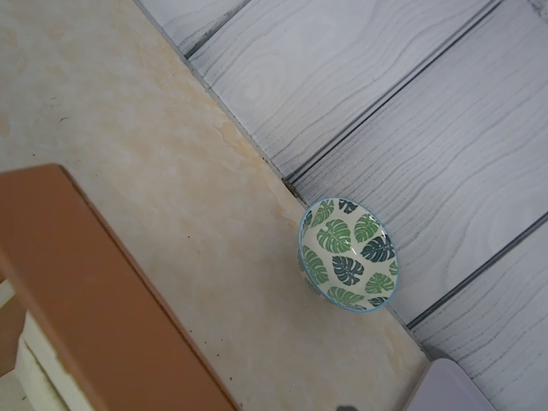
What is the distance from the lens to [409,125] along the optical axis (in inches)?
13.35

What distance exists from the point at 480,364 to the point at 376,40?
0.338 m

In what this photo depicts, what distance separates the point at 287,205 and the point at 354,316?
0.473ft

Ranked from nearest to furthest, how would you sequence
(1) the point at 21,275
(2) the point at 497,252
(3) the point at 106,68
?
(1) the point at 21,275 < (2) the point at 497,252 < (3) the point at 106,68

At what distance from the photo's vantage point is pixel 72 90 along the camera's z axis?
13.33 inches

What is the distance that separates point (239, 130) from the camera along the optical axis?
1.375ft

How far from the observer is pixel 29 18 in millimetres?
356

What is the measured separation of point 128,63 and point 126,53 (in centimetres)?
1.7

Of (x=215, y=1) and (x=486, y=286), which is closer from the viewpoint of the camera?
(x=486, y=286)

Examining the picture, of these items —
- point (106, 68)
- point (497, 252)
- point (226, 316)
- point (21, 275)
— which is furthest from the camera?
point (106, 68)

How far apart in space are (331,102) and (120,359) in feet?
1.097

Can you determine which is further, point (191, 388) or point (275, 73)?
point (275, 73)

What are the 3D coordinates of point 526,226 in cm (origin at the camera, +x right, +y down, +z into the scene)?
(24.2, 2.1, 32.6)

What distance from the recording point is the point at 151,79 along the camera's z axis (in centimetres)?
39.5

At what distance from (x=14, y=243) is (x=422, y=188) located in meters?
0.350

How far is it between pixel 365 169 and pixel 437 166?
6.9 centimetres

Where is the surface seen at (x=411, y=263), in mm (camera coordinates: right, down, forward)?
(150, 62, 357)

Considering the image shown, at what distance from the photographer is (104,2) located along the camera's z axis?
1.380 feet

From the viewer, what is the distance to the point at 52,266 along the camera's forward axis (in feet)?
0.230

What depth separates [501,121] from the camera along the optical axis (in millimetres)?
320

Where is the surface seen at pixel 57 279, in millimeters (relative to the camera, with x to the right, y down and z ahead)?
(-53, 17, 69)

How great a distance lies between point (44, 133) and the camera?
30.2cm

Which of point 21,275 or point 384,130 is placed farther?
point 384,130
